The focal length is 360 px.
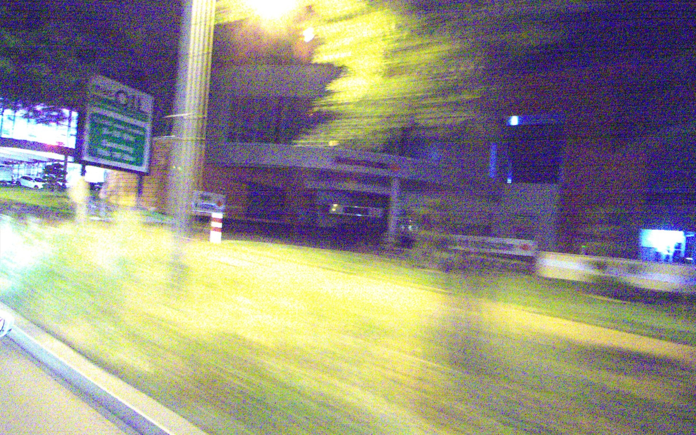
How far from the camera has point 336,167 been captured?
24.6 metres

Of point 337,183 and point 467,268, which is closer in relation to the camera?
point 467,268

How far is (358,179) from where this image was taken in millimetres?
32715

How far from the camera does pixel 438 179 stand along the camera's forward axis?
26.8m

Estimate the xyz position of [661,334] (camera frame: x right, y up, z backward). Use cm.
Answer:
(533, -176, -612)

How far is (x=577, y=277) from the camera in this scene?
1230cm

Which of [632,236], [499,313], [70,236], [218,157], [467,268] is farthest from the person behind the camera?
[218,157]

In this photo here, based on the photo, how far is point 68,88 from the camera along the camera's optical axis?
46.0ft

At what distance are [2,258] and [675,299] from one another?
47.4 feet

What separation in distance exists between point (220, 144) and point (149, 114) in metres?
4.90

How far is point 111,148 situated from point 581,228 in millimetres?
37819

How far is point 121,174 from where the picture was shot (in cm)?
2601

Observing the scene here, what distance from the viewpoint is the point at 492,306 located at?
7.18m

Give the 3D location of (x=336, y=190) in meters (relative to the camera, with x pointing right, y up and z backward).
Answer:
(-1.32, 3.69, -37.24)

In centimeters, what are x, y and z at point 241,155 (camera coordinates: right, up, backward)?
(-764, 490, -2540)

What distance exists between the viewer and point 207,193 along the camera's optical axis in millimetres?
26760

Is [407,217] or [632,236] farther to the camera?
[407,217]

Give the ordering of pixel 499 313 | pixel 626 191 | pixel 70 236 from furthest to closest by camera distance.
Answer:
pixel 626 191 → pixel 70 236 → pixel 499 313

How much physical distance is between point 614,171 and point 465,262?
37.9 m

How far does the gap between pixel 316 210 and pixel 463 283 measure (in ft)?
125

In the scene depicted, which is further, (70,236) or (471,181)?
(70,236)

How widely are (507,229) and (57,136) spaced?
57.6 metres

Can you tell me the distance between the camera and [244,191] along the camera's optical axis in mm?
30295
